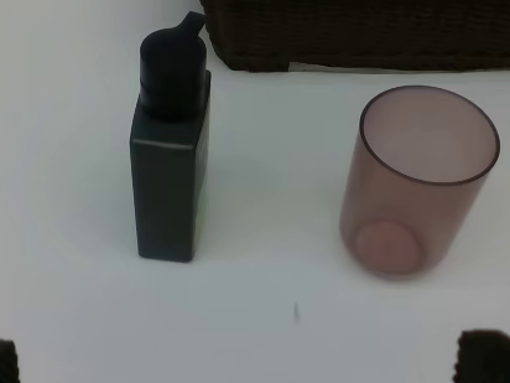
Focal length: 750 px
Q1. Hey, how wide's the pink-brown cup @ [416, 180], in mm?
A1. Approx. 63 mm

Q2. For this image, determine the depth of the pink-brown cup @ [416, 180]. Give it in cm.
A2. Approx. 35.8 cm

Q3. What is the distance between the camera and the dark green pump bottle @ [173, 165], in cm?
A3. Approx. 37.2 cm

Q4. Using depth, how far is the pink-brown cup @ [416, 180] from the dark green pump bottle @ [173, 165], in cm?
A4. Approx. 11.7 cm

